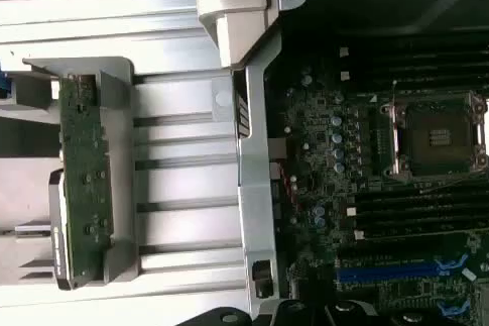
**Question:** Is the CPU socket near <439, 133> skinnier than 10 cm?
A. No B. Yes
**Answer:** B

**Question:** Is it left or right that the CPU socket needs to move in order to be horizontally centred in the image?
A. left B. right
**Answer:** A

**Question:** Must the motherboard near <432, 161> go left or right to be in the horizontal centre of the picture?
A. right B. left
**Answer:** B

